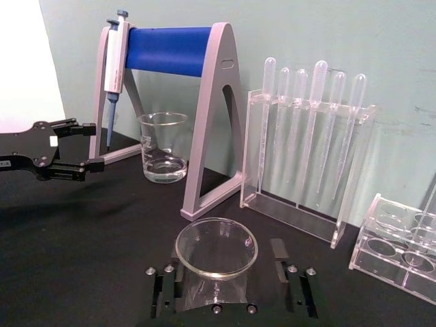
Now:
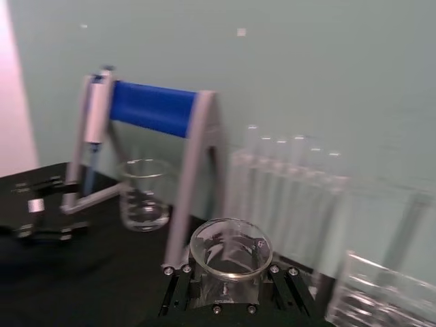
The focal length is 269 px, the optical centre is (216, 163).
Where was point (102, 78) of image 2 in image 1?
[117, 24]
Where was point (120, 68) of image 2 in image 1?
[137, 22]
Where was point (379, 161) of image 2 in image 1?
[415, 88]
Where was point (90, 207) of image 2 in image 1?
[113, 163]
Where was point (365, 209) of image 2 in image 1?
[397, 146]
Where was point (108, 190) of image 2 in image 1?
[130, 148]
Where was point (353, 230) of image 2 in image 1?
[383, 172]
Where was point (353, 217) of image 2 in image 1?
[384, 157]
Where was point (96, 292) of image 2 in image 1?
[115, 231]
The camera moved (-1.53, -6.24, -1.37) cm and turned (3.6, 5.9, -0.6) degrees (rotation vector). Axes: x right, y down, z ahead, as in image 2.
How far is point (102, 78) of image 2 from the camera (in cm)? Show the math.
In image 1: (117, 24)
Lens distortion: small
With the camera's turn undone = (117, 24) rotated by (-3.6, -5.9, 0.6) degrees = (89, 38)
Shift in y = 38 - 78 = -40 px
Pixels from centre = 38 - 163 = -125 px
Depth = (focal length * move down - pixels from centre * move ahead) / shift = (269 * (-6.24) - (-125) * (-1.37)) / (-40) = (-1678.56 - 171.25) / (-40) = -1849.81 / (-40) = 46.2 cm
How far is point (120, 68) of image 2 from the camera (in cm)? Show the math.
In image 1: (137, 22)
Lens distortion: small
With the camera's turn undone = (137, 22) rotated by (-3.6, -5.9, 0.6) degrees = (110, 37)
Shift in y = 37 - 68 = -31 px
Pixels from centre = 37 - 163 = -126 px
Depth = (focal length * move down - pixels from centre * move ahead) / shift = (269 * (-6.24) - (-126) * (-1.37)) / (-31) = (-1678.56 - 172.62) / (-31) = -1851.18 / (-31) = 59.7 cm
